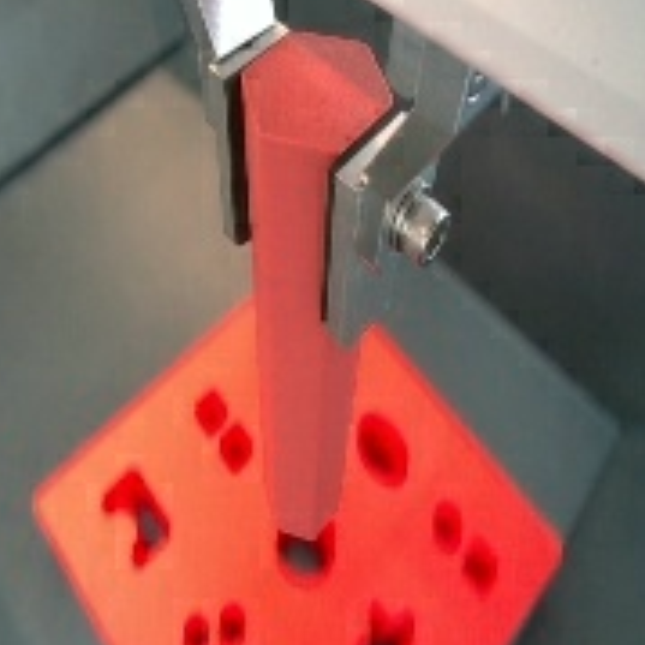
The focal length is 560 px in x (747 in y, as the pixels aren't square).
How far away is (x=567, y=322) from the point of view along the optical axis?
441mm

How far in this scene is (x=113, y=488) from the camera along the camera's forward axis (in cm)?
32.7

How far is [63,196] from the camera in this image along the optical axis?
47.8 cm

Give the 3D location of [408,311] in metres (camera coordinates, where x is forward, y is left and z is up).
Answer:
(0.467, -0.070, 0.006)

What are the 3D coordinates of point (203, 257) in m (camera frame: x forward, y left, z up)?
(0.467, 0.100, 0.040)

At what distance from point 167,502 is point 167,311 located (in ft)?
0.48

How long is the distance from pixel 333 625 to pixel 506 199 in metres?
0.27

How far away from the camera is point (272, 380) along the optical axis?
170mm

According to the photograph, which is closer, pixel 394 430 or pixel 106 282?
pixel 394 430

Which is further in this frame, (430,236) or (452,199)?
(452,199)

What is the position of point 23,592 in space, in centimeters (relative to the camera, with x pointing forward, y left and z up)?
(33.9, 19.2, -13.0)

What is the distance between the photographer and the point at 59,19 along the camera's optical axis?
50.2 cm

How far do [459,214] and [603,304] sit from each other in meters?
0.12

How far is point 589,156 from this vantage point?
38.5cm

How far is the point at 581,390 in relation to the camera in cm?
45.4

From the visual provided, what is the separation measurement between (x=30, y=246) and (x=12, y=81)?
11.8cm

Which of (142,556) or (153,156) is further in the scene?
(153,156)

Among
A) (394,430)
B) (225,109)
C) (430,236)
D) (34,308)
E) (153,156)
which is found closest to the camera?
(430,236)

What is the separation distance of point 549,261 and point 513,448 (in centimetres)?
10.7

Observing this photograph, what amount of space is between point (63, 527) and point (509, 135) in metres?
0.36

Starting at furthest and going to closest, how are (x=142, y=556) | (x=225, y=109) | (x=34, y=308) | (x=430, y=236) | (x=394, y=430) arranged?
1. (x=34, y=308)
2. (x=394, y=430)
3. (x=142, y=556)
4. (x=225, y=109)
5. (x=430, y=236)

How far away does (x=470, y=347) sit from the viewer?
0.46 m

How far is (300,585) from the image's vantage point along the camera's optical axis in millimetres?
316
